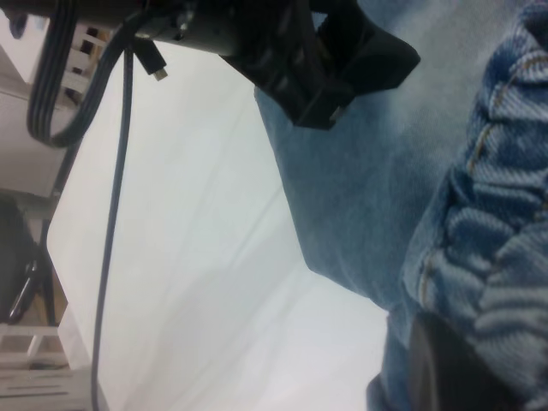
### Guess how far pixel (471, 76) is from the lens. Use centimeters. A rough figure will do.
29 cm

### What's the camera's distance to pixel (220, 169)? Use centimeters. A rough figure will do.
50 cm

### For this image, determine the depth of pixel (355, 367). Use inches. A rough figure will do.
14 in

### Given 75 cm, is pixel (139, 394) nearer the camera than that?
yes

